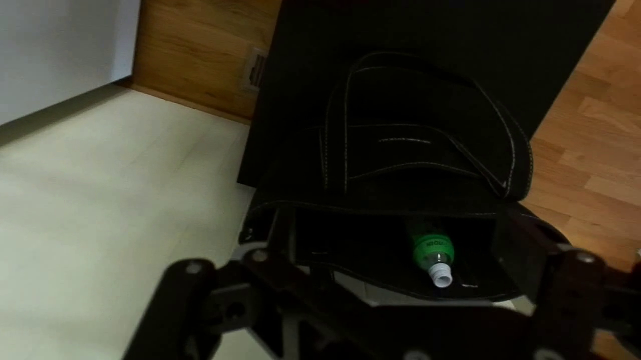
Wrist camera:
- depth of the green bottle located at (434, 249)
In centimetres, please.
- 56.0 cm
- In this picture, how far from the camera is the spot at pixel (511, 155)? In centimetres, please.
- 49.5 cm
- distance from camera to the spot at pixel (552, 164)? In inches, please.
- 49.8 in
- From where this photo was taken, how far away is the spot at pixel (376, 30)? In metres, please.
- 0.671 m
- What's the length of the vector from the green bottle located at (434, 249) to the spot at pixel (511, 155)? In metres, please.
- 0.175 m
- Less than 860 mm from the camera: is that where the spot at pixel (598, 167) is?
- No
